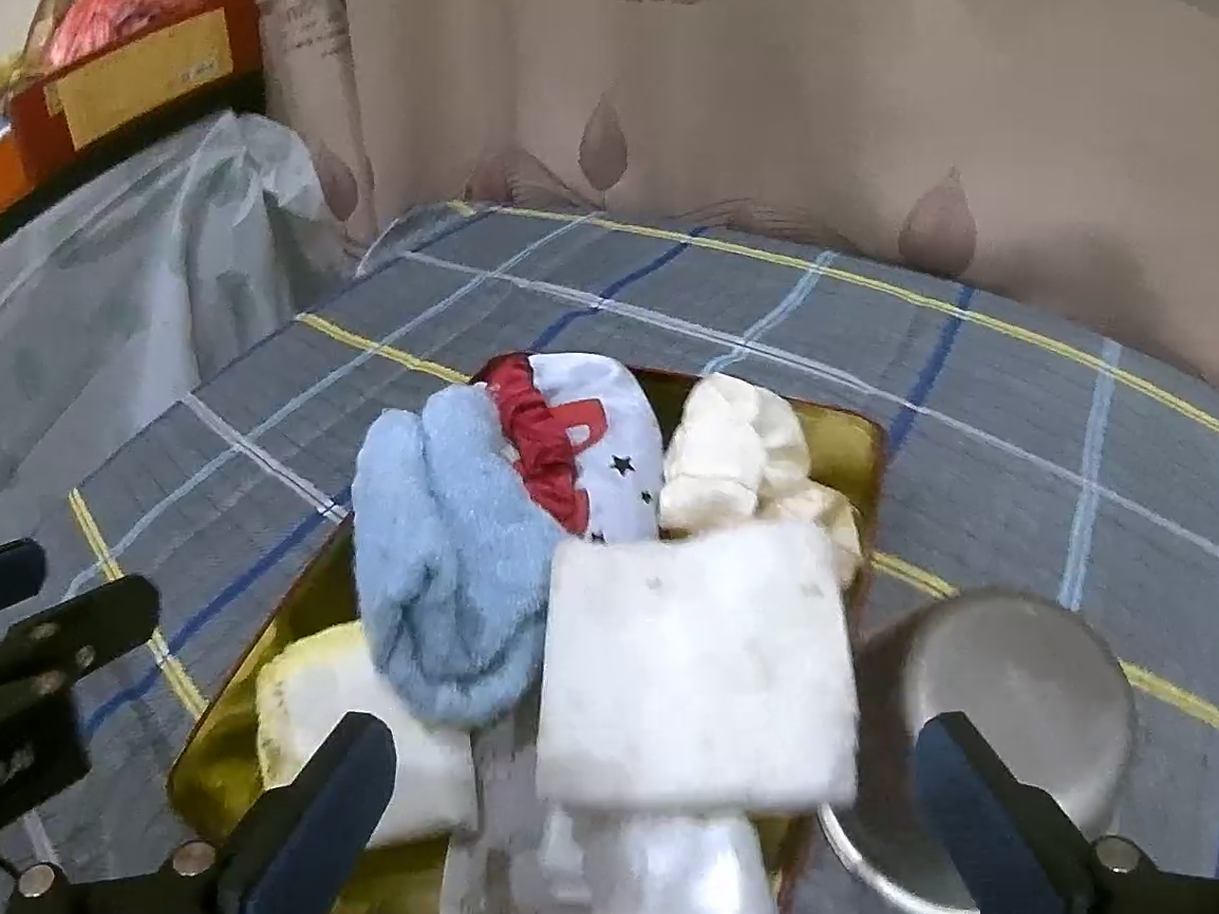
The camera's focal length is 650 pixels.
nearer of the white foam block near (697, 667) and the gold-lined tray: the white foam block
the white foam block near (697, 667) width (real): 7.0 centimetres
the fluffy light-blue cloth depth from viewpoint: 15.6 centimetres
